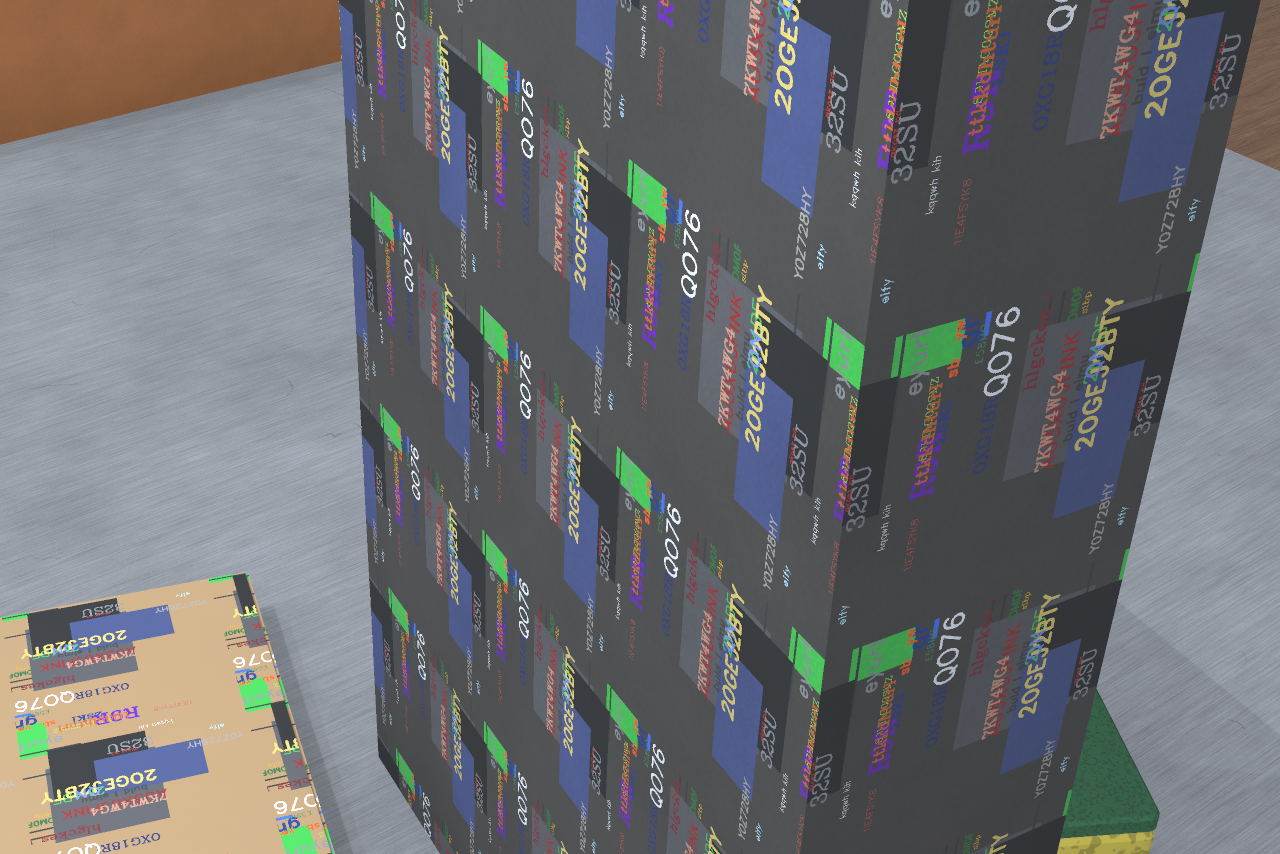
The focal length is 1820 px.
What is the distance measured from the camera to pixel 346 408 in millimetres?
653

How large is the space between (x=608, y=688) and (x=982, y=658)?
83 mm

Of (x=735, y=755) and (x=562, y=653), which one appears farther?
(x=562, y=653)

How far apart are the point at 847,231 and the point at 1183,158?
0.054 metres

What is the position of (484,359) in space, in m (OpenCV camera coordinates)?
(-0.031, -0.013, 0.363)

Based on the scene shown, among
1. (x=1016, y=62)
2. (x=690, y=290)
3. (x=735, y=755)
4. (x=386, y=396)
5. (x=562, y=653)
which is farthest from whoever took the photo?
(x=386, y=396)

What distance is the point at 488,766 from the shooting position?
1.392 feet

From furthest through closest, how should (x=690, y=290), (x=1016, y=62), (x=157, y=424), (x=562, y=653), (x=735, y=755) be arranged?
1. (x=157, y=424)
2. (x=562, y=653)
3. (x=735, y=755)
4. (x=690, y=290)
5. (x=1016, y=62)

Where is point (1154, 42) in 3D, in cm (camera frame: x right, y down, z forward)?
(6.8, -5.1, 24.2)

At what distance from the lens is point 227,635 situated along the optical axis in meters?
0.521

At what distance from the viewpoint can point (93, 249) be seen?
0.743m

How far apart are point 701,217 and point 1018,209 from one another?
50 millimetres

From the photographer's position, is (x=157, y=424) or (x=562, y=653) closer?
(x=562, y=653)

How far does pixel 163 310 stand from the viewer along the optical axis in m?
0.705

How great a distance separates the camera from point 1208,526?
0.614 m

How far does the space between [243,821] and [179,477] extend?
0.595 feet

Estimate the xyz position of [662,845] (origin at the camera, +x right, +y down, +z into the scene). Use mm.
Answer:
(4, 79, 345)

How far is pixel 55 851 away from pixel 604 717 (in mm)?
175

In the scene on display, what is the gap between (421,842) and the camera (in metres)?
0.481

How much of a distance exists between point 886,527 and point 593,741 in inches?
4.66

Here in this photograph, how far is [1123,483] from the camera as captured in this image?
29.0 centimetres

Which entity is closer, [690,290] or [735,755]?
[690,290]

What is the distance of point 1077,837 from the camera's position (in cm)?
46.7
